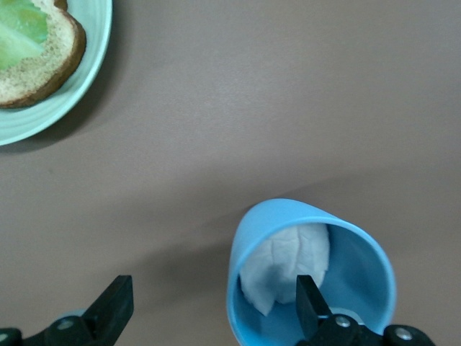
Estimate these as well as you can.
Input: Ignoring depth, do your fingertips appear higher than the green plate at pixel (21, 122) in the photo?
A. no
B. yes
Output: A
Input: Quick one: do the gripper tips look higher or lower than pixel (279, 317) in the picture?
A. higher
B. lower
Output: A
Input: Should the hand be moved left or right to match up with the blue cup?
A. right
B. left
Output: A
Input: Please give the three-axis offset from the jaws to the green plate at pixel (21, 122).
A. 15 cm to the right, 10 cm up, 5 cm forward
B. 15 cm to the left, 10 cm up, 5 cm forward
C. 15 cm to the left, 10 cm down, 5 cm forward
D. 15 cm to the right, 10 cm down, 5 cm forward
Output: B
